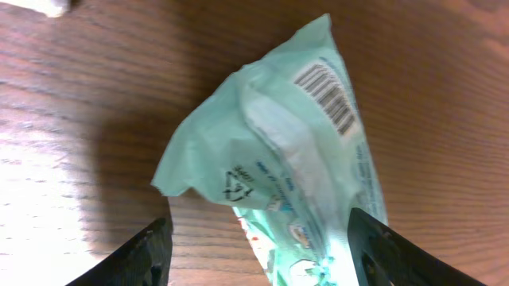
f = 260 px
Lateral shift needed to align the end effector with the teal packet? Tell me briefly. 0.5 centimeters to the right.
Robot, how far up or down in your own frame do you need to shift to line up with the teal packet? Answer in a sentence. It's 3.5 centimeters up.
